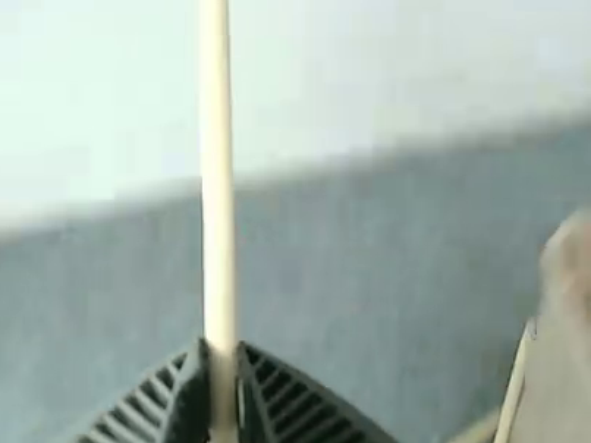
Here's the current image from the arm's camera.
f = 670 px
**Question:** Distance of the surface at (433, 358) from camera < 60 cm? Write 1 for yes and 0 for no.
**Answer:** 1

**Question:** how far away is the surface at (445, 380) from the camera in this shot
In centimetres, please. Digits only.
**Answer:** 40.1

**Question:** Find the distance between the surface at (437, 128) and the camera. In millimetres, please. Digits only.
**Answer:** 491

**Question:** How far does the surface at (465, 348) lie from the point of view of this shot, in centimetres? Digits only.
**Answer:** 41.1

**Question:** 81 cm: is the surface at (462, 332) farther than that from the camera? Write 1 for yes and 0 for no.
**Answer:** 0

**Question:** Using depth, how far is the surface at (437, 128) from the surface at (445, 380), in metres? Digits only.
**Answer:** 0.186

